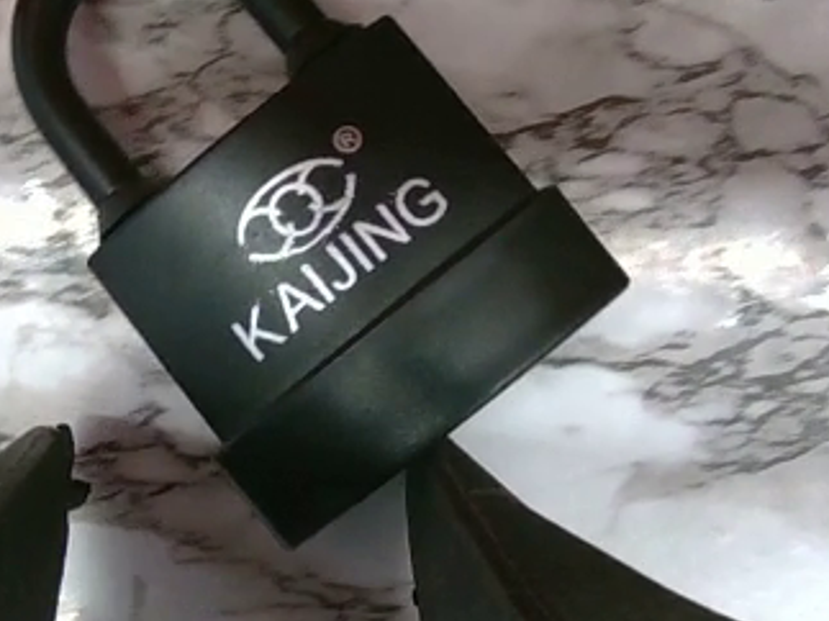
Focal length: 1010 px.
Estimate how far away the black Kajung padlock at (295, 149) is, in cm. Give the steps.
Real size ≈ 5.4 cm
Opposite edges: (114, 295), (418, 51)
Apparent size = √((418 - 114)² + (295 - 51)²) = 390 px
Distance from the camera = focal length · real size / apparent size = 1010 · 5.4 / 390 = 14.0 cm
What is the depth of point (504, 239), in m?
0.133
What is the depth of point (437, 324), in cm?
13.5
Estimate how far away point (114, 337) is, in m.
0.157
